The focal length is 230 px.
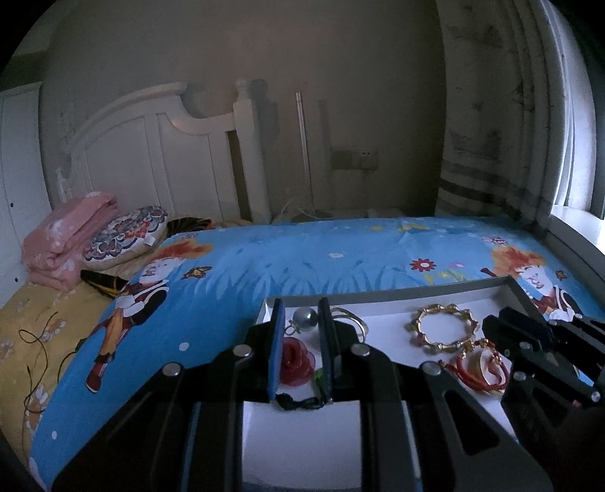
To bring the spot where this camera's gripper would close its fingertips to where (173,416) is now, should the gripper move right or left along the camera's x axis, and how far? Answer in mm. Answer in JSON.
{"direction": "left", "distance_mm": 38}

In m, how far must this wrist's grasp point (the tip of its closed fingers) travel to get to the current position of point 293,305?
0.099

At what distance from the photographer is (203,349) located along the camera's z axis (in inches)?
8.24

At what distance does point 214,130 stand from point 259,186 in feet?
0.949

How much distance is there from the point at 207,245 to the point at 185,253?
0.045 m

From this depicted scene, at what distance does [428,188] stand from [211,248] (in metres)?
0.851

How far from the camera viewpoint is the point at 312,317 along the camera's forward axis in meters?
0.120

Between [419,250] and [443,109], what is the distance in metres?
0.746

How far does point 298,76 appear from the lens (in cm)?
68.5

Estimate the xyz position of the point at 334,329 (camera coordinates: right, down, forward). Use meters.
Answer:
(0.014, 0.034, 0.095)

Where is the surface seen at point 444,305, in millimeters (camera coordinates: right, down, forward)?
(155, 62, 215)

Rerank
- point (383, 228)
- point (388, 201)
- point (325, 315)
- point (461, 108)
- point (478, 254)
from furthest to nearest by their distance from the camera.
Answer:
point (388, 201), point (461, 108), point (383, 228), point (478, 254), point (325, 315)

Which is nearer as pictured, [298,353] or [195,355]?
[298,353]

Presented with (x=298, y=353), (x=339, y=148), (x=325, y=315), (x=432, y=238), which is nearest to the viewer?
(x=325, y=315)

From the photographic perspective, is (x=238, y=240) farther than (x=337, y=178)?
No

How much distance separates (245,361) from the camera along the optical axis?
0.238 ft

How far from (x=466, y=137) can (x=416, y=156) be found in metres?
0.305

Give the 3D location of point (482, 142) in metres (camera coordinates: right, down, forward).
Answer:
(0.502, -0.297, 0.451)

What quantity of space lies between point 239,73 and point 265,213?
583 mm

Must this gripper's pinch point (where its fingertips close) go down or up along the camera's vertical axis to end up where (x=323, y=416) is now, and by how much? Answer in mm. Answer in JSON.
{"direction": "down", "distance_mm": 91}

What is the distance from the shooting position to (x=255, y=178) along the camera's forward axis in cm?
84.9

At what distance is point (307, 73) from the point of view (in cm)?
67.7

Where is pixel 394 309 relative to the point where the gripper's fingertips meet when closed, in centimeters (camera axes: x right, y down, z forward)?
(9.5, 2.7, 9.0)

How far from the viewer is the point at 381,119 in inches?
28.99

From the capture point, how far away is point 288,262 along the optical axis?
340 millimetres

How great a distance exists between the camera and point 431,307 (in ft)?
0.701
